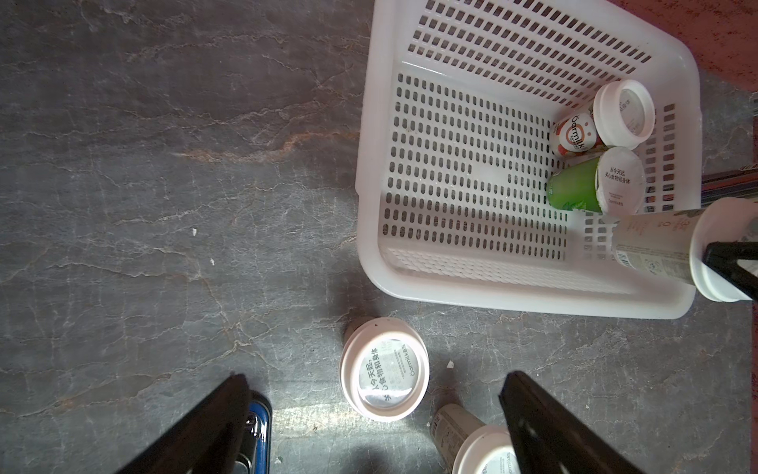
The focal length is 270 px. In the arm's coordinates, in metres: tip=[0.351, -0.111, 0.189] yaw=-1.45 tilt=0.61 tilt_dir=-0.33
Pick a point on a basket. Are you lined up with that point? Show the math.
Basket: pixel (482, 178)
Going straight down, the gripper lands at: (324, 303)
Offset right in the image ≈ 0.183 m
Offset up in the image ≈ 0.130 m
Image right, in the arm's axes = (cos(yaw), sin(yaw)) = (cos(-1.45), sin(-1.45)) = (0.121, -0.993)
Image up, in the arm's axes = (-sin(yaw), cos(yaw)) = (0.993, 0.121)
Move = offset right · image right + offset up · image up = 0.183 · (0.121, -0.993) + 0.130 · (0.993, 0.121) = (0.151, -0.166) m
Goal = tip + move = (0.351, -0.111) + (0.151, -0.166) = (0.502, -0.277) m
Distance to move = √(0.151² + (-0.166)²) = 0.224 m
Lined up (within 0.02 m)? 0.224 ≥ 0.02, so no
